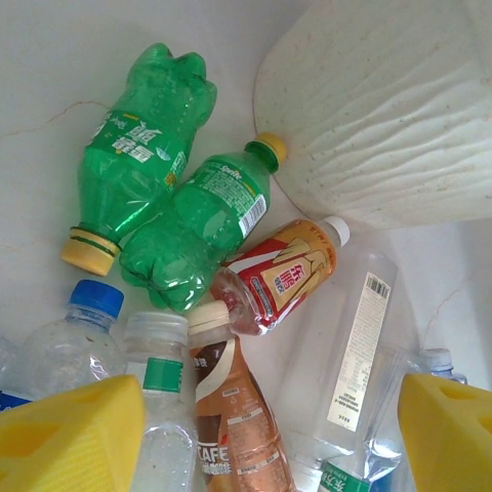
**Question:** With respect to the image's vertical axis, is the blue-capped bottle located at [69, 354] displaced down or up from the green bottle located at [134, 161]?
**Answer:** down

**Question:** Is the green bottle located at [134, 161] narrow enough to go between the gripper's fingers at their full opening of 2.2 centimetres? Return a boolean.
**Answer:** false

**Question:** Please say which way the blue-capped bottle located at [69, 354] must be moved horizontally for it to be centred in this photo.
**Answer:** right

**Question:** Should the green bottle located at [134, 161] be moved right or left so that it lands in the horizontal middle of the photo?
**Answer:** right

